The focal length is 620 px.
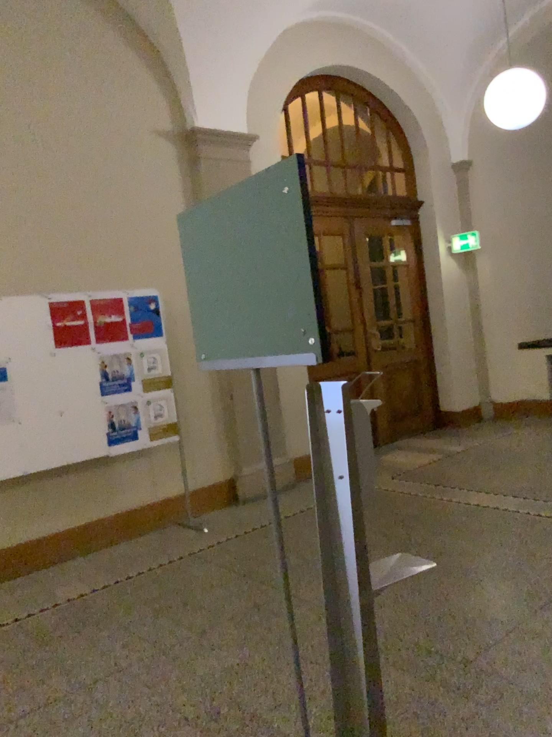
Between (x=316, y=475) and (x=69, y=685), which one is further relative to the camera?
(x=69, y=685)

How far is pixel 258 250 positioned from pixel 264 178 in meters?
0.15

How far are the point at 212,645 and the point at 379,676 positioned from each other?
1.31 meters

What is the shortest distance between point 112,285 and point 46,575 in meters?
2.19

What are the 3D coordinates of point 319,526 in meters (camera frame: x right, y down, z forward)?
(0.12, 0.44, 1.62)

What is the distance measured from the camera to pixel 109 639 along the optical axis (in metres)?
3.18

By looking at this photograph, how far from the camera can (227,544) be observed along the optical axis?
4391mm

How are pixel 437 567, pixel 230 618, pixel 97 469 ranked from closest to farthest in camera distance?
pixel 230 618 < pixel 437 567 < pixel 97 469

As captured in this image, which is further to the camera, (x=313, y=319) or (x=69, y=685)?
(x=69, y=685)

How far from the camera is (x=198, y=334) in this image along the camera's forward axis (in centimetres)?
156

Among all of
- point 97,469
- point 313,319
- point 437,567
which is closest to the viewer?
point 313,319

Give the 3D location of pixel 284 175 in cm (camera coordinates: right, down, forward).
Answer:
(2, -36, 122)

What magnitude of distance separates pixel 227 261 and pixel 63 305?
3300 millimetres

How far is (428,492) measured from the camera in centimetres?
494

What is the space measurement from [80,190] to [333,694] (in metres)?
4.08

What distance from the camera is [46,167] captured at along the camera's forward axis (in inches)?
184

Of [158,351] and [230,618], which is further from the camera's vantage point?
[158,351]

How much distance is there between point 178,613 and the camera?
3.38 metres

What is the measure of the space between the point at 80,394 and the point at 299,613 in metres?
2.29

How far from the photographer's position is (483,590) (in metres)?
3.21

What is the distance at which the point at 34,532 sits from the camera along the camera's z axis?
4469mm

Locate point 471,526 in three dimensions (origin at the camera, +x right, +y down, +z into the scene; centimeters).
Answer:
(132, 111, 412)

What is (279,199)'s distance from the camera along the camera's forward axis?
4.00 ft
